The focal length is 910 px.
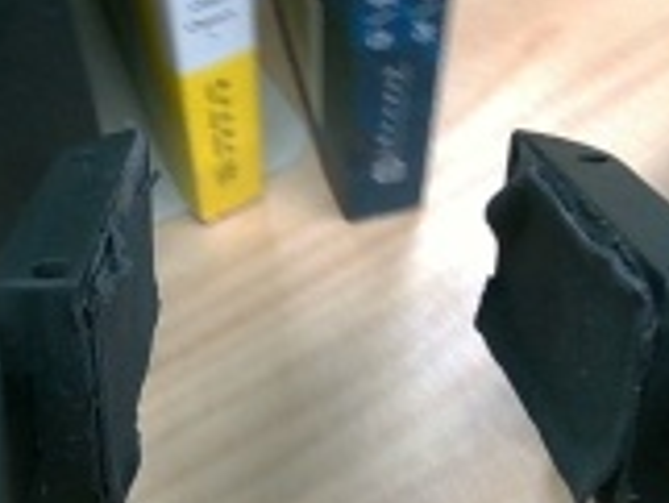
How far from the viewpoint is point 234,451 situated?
14.6cm

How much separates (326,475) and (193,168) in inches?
2.25

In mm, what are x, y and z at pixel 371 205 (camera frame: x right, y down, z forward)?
(7, -9, 170)

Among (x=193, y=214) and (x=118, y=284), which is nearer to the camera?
(x=118, y=284)

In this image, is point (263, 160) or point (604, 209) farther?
point (263, 160)

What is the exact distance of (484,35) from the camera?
0.203 meters

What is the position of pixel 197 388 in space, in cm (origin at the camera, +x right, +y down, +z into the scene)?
(-2.3, 2.3, 15.2)

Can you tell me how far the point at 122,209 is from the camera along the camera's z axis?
91mm

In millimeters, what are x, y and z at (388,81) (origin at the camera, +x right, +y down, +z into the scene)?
(8, -27, 145)

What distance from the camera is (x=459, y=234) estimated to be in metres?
0.171

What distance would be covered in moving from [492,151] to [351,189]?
1.38 inches

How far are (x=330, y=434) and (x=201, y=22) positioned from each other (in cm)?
6.8

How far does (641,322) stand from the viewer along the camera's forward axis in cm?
8.1

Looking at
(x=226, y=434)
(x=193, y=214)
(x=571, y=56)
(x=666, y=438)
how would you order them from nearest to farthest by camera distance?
1. (x=666, y=438)
2. (x=226, y=434)
3. (x=193, y=214)
4. (x=571, y=56)

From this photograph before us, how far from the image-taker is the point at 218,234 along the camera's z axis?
17.1cm

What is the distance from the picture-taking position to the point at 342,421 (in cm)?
14.9

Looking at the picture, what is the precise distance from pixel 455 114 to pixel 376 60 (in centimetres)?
5.2

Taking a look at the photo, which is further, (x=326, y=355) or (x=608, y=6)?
(x=608, y=6)

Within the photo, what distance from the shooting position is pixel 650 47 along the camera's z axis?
7.91 inches

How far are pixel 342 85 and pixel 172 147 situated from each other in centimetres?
3.8

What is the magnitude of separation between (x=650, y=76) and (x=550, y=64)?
2.1 cm

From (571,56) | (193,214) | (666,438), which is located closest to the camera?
(666,438)

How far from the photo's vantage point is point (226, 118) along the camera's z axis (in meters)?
0.151
